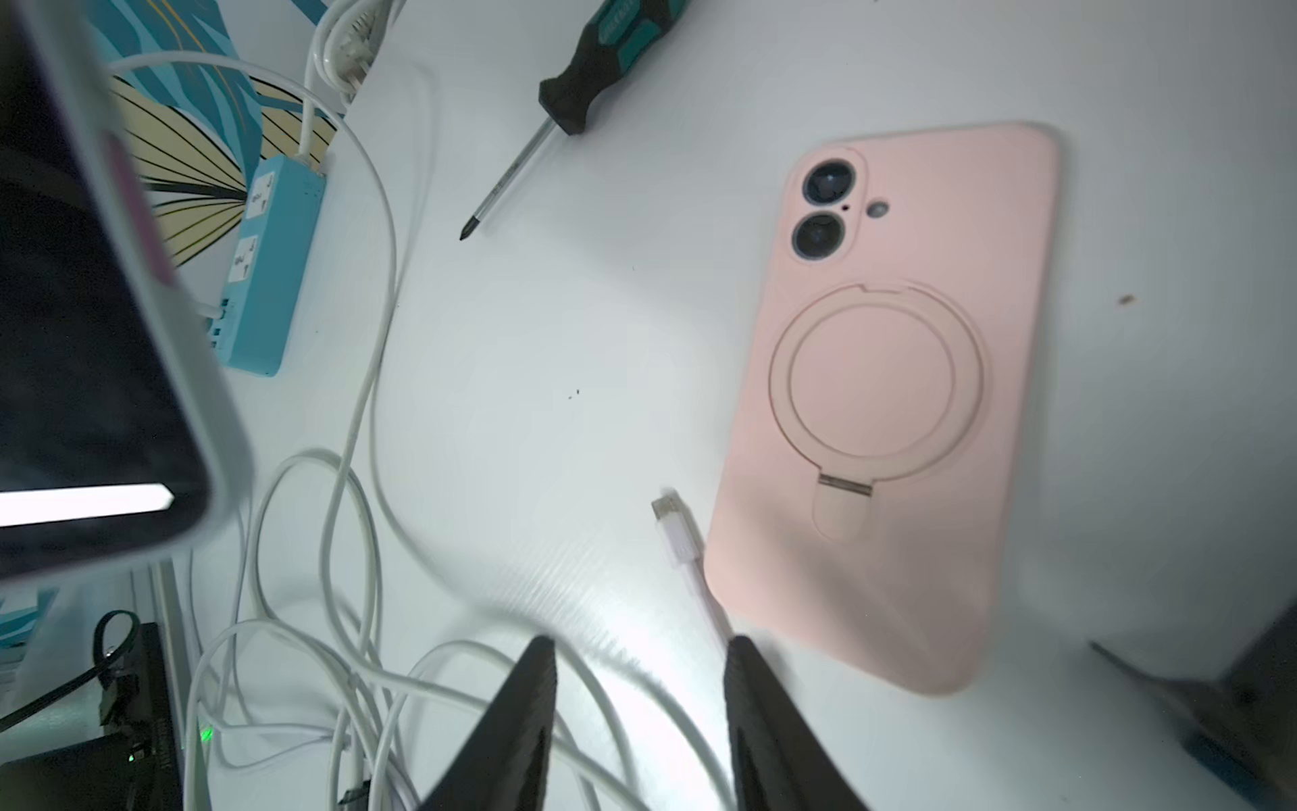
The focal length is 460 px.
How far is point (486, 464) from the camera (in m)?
0.22
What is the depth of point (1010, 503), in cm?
12.4
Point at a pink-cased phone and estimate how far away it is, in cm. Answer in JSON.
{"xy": [862, 502], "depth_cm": 13.4}
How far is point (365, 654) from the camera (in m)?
0.24
